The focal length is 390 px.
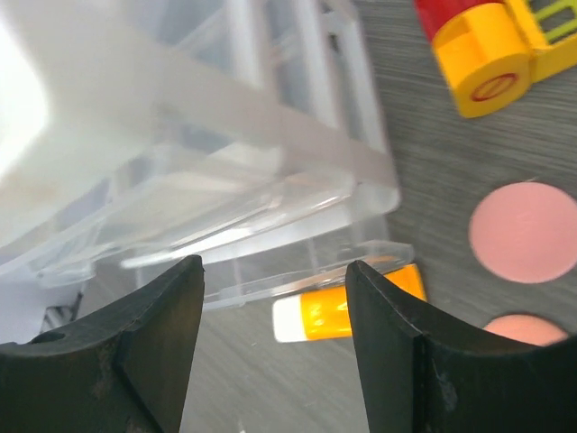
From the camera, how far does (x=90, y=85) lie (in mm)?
102

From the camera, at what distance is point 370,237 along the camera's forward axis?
273 mm

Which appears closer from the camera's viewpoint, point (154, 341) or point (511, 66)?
point (154, 341)

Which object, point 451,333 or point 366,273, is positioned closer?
point 451,333

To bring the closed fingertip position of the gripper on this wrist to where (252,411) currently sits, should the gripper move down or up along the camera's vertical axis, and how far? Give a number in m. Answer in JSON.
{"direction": "down", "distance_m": 0.150}

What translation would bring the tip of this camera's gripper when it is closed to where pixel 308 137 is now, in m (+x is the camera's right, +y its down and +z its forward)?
(0.015, -0.057, 0.034)

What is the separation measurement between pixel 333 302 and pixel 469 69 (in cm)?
17.0

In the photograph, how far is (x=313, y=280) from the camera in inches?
11.99

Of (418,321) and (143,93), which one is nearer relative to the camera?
(418,321)

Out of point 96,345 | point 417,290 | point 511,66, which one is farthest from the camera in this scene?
point 417,290

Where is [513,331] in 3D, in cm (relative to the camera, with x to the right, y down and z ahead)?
(12.7, 6.5, 22.0)

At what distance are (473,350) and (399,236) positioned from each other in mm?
215

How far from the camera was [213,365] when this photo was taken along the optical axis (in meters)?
0.37

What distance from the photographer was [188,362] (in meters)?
0.12

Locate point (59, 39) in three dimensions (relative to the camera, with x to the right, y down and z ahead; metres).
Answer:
(-0.059, -0.045, 0.098)

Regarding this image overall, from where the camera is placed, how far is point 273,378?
325mm

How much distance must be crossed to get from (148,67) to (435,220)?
204 mm

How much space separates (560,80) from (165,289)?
0.24 meters

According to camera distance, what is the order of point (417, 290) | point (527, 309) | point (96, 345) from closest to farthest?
point (96, 345) < point (527, 309) < point (417, 290)

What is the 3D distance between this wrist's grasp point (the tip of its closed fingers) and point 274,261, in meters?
0.18

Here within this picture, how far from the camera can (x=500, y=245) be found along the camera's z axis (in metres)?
0.22

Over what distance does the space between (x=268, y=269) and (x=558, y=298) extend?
207 mm

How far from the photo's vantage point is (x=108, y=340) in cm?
7.1

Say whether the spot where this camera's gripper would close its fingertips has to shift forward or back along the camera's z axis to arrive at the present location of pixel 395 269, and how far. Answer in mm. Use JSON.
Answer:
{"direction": "forward", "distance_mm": 117}

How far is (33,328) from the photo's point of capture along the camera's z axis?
0.59 m

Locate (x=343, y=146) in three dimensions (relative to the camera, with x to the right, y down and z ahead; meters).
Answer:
(0.030, -0.038, 0.213)
